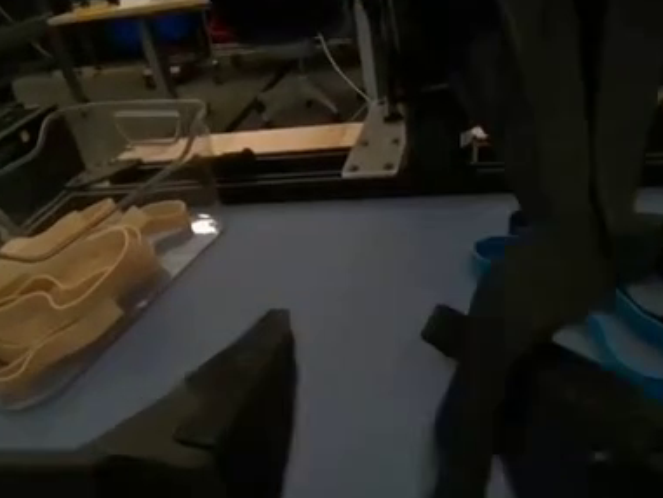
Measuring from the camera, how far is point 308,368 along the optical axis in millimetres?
328

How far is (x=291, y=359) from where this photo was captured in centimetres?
9.3

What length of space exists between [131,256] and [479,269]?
24.0 cm

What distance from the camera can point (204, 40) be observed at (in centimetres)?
350.3

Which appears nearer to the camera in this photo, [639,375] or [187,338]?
[639,375]

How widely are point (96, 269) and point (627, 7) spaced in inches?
14.63

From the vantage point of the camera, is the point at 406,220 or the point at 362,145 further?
the point at 362,145

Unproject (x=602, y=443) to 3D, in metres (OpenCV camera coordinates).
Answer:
(0.031, 0.022, 0.065)

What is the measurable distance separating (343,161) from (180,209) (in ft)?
0.502

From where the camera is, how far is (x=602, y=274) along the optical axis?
8.9cm

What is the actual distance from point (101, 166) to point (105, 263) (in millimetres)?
243

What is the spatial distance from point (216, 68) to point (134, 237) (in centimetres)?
352.0

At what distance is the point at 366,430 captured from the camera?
0.931 ft

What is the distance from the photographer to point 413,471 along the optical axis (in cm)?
26.0

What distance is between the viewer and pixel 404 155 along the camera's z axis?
0.485 m

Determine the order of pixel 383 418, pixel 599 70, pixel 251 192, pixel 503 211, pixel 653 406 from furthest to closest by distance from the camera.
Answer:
pixel 251 192 → pixel 503 211 → pixel 383 418 → pixel 599 70 → pixel 653 406

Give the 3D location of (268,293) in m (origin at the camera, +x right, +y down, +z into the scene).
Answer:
(-0.044, 0.031, 0.397)

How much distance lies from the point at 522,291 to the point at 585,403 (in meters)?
0.024

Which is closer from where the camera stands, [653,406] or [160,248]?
[653,406]

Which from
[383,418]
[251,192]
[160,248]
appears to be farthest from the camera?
[251,192]

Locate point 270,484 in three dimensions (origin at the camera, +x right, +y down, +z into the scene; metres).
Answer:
(-0.009, 0.034, 0.082)

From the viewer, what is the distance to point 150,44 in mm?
3026

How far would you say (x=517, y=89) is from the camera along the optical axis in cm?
9.9
